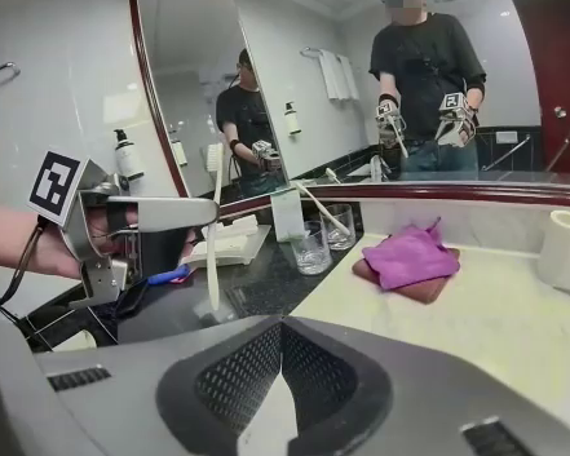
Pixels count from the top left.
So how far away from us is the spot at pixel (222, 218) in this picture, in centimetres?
around 66.7 centimeters
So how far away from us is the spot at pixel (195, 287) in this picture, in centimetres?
around 47.4 centimeters
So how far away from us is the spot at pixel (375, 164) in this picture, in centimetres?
around 129.2 centimeters
